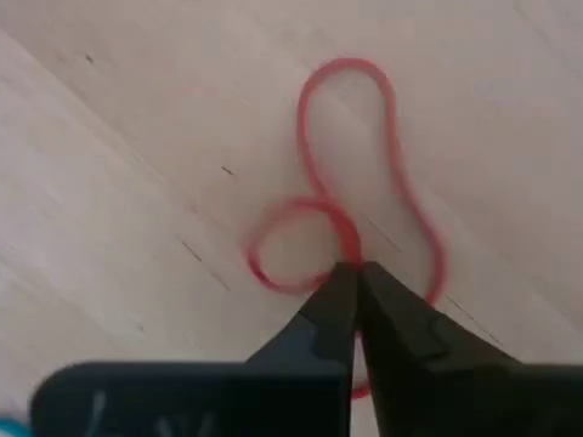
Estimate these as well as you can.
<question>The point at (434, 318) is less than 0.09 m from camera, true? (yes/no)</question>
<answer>yes</answer>
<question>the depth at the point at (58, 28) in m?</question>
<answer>0.098</answer>
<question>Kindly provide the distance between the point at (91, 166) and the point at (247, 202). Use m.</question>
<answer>0.041</answer>
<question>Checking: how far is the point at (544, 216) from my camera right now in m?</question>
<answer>0.096</answer>
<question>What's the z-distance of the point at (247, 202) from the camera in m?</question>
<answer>0.101</answer>
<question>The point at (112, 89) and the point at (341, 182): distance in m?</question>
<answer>0.061</answer>
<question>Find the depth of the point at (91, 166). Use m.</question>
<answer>0.103</answer>
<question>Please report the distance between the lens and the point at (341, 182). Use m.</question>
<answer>0.099</answer>
